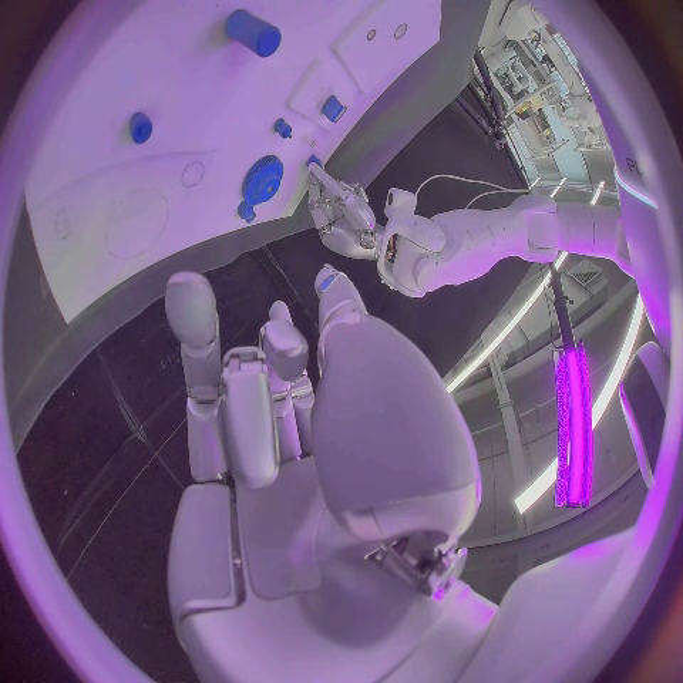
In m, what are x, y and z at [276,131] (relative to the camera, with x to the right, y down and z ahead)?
(-0.065, -0.186, 0.159)

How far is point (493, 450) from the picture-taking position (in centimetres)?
198.2

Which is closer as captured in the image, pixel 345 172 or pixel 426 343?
pixel 345 172

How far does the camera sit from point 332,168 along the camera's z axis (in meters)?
0.333

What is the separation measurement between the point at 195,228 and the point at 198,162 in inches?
2.98

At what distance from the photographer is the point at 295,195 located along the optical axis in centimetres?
31.7

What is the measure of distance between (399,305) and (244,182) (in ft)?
3.214

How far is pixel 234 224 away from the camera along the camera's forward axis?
237mm

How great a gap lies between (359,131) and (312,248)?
0.690 meters

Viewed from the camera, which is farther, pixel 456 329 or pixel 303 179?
pixel 456 329

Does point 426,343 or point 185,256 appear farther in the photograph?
point 426,343

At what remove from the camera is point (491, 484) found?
1.830 meters

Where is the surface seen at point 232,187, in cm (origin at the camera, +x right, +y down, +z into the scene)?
(-12.0, -14.4, 17.8)

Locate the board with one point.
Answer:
(101,214)

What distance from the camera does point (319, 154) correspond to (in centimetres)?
25.8

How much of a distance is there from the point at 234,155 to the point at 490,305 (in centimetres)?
144.7

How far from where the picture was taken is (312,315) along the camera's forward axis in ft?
3.419

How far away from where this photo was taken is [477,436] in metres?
2.069
